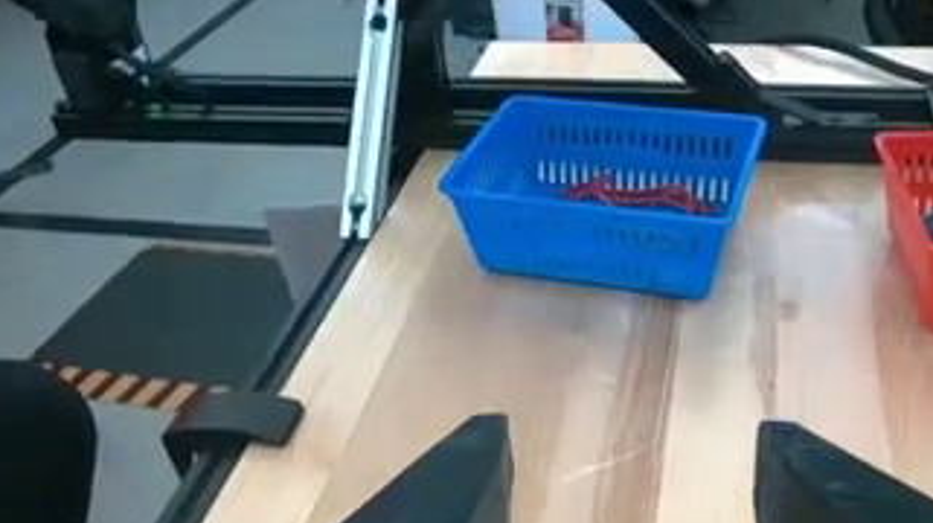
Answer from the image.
**the depth at the blue basket at (550, 143) (millimeters)? A rough figure will do. Answer in JSON.**
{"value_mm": 562}

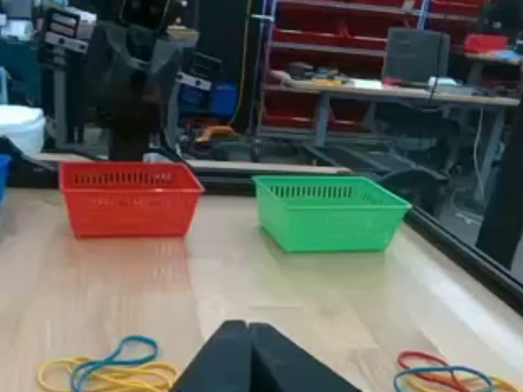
**the depth at the green basket at (323, 212) (millimeters)? A rough figure will do. Answer in JSON.**
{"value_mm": 566}

